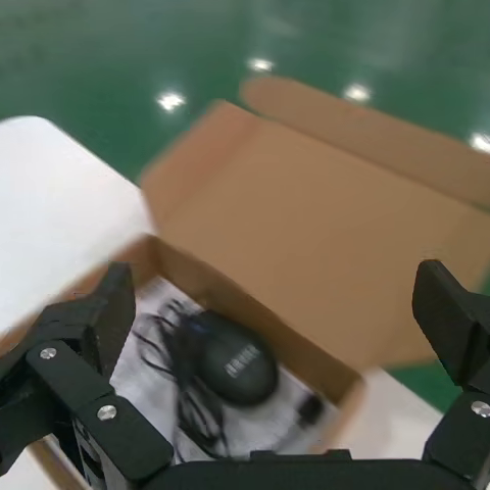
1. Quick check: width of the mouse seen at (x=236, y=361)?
Something like 0.056 m.
